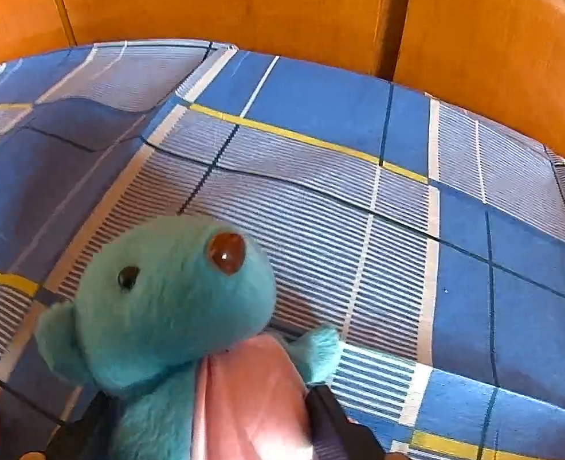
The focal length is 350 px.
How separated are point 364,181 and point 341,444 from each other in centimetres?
15.7

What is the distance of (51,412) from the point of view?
106 millimetres

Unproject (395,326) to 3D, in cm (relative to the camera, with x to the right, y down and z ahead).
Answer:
(5.2, 4.1, 15.1)

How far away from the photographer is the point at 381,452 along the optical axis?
0.074 metres

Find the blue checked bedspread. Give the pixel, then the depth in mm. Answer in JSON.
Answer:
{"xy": [479, 250], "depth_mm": 187}

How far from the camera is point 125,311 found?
82mm

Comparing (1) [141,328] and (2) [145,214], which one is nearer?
(1) [141,328]

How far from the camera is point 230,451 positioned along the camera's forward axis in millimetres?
75

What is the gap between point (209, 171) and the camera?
0.200m

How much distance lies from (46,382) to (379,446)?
0.131m

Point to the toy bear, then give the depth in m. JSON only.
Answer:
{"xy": [176, 331], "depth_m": 0.081}

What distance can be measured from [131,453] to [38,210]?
0.166 m

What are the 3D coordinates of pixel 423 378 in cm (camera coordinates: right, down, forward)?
(6.4, 6.0, 13.5)

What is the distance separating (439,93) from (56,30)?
46.8cm

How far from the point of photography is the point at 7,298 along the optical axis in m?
0.135

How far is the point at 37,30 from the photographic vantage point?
1.149ft

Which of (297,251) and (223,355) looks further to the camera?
(297,251)

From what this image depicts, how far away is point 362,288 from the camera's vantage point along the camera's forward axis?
16.1 centimetres

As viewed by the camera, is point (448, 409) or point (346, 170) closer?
point (448, 409)
